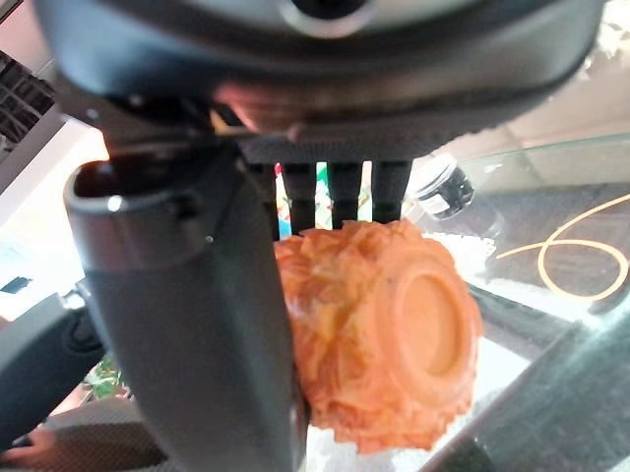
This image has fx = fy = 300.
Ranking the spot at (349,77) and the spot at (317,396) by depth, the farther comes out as the spot at (317,396).
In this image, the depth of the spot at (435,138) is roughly 6.3cm.
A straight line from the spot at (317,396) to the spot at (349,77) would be 8.6cm long.
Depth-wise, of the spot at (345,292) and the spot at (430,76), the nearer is the spot at (430,76).
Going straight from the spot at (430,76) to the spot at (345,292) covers 6.7cm.
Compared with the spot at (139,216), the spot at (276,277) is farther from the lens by 2.6cm.
